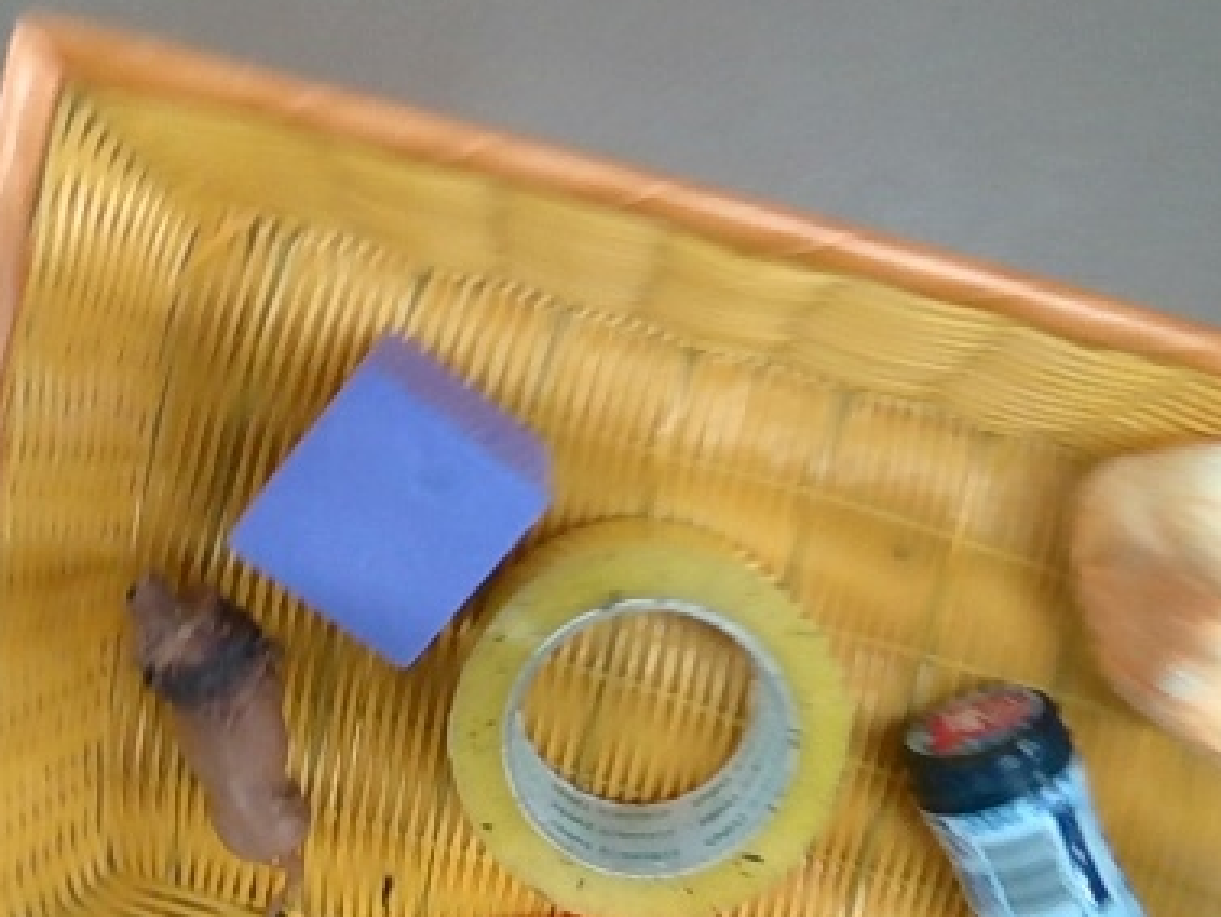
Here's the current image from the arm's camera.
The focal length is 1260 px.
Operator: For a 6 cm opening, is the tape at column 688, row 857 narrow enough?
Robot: No
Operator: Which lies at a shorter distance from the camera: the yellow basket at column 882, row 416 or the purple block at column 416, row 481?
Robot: purple block
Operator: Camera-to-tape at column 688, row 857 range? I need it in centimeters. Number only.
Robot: 36.8
